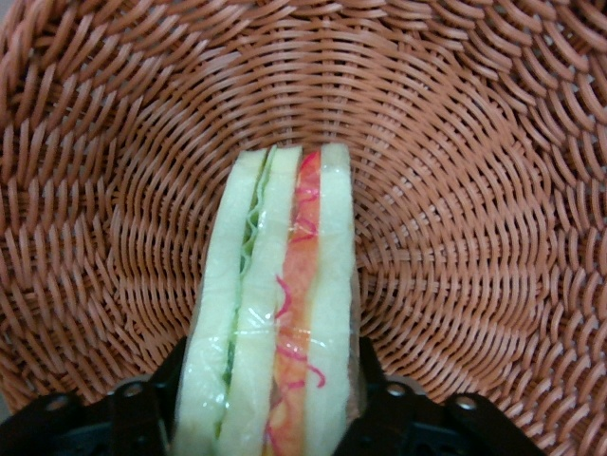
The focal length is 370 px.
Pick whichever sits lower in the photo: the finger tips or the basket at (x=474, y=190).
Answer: The finger tips
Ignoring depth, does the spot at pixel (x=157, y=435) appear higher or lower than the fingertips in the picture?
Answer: Lower
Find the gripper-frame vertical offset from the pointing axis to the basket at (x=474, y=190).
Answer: Up by 7.0 centimetres
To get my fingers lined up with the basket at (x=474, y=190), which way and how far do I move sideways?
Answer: Right by 8.6 centimetres
